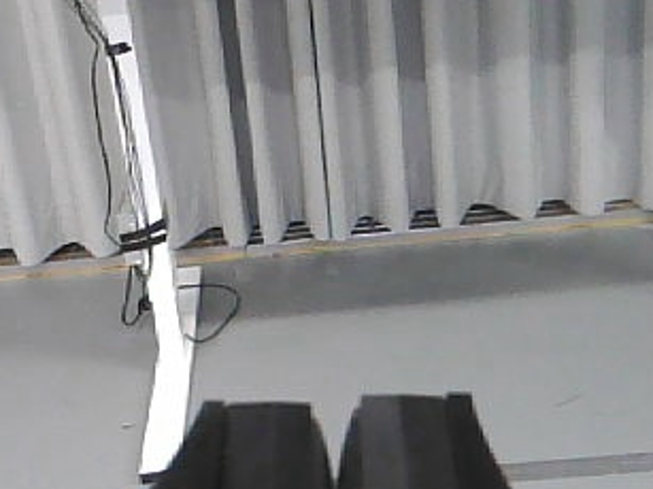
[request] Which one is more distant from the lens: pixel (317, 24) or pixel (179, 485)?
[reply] pixel (317, 24)
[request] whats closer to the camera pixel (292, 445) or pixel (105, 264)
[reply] pixel (292, 445)
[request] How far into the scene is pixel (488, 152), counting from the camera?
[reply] 2.21m
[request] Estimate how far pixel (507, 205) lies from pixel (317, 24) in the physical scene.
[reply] 0.58m
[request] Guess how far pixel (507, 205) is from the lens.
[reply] 2.25m
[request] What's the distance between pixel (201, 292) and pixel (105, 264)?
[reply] 0.26m
